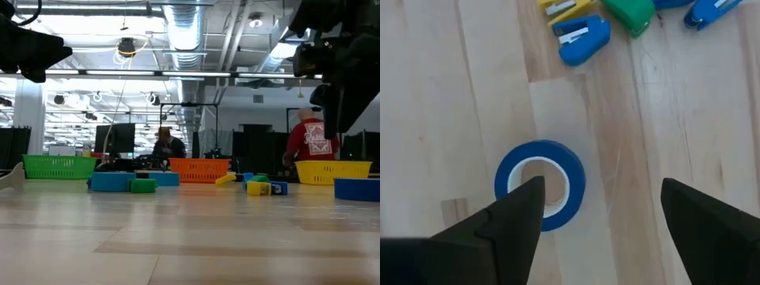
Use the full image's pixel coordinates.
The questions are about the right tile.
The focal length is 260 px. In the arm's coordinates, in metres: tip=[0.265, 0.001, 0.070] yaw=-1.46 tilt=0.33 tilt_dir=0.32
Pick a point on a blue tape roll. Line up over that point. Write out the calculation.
Blue tape roll: at (575, 179)
Going straight down, the gripper lands at: (601, 164)
Gap right in the image: about -0.018 m
Gap up in the image: about -0.007 m
Image right, in the arm's axes = (cos(yaw), sin(yaw)) = (cos(-1.46), sin(-1.46)) = (0.111, -0.994)
Image up, in the arm's axes = (-sin(yaw), cos(yaw)) = (0.994, 0.111)
Move = gap right * image right + gap up * image up = -0.018 * (0.111, -0.994) + (-0.007) * (0.994, 0.111) = (-0.009, 0.017) m
Goal = tip + move = (0.265, 0.001) + (-0.009, 0.017) = (0.256, 0.018) m
Distance to move = sqrt((-0.009)^2 + 0.017^2) = 0.019 m
Lined up before the move (within 0.02 m)? 0.019 < 0.02, so yes
